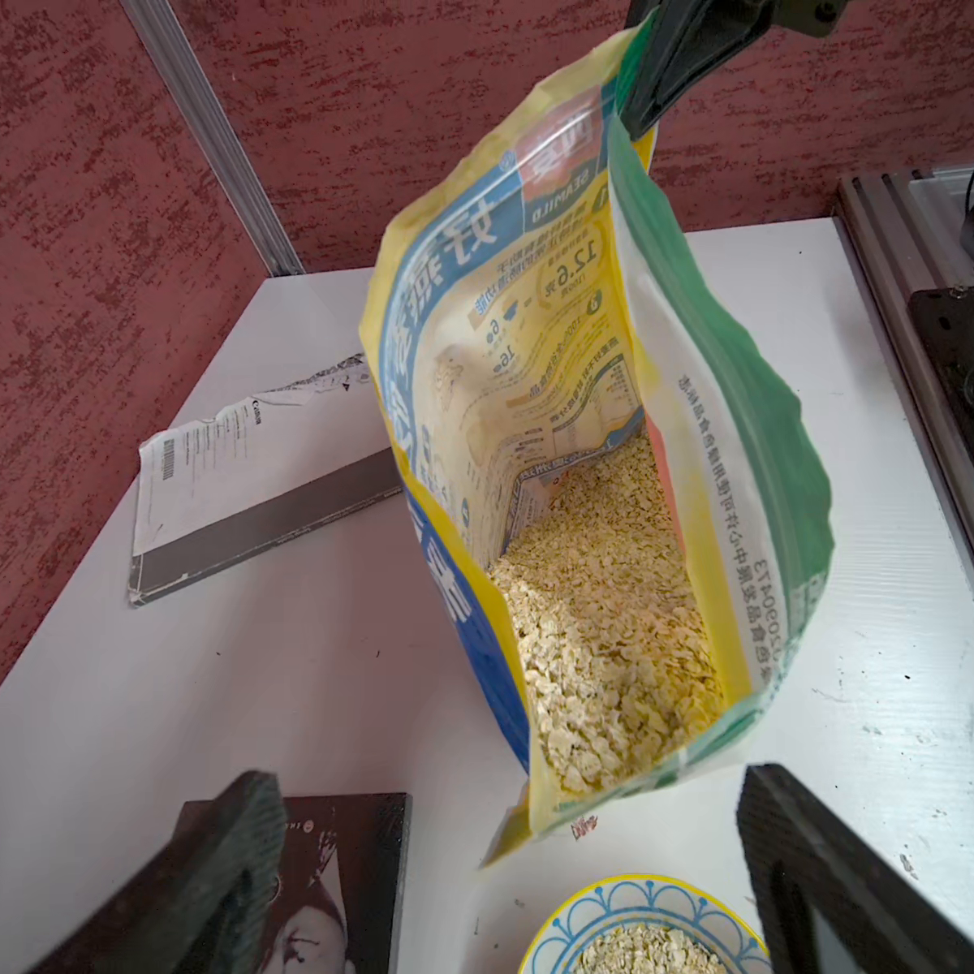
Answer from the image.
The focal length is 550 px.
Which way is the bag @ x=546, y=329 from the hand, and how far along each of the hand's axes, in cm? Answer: Right 1.5 centimetres, then up 3.7 centimetres, then forward 17.3 centimetres
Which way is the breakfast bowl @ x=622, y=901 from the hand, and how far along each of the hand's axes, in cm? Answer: Right 5.0 centimetres, then down 18.2 centimetres, then forward 7.8 centimetres
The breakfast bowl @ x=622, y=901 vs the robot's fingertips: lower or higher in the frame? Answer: Lower
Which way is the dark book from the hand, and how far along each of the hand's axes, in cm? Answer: Left 9.5 centimetres, then down 23.6 centimetres, then forward 10.4 centimetres
